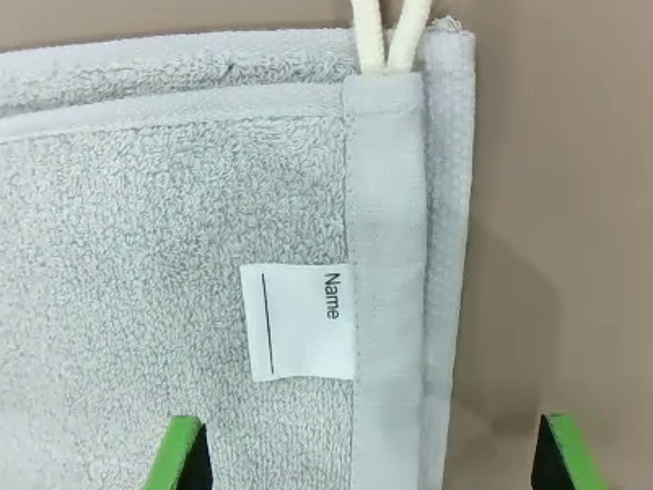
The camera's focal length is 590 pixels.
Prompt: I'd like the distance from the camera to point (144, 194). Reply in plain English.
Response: I'd estimate 14.7 cm.

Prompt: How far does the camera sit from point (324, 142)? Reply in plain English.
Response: Maybe 13.3 cm.

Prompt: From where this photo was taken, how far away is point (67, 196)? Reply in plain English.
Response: Somewhere near 15.2 cm.

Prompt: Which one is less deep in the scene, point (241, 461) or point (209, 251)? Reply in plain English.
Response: It's point (209, 251).

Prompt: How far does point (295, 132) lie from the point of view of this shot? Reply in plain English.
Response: Roughly 13.4 cm.

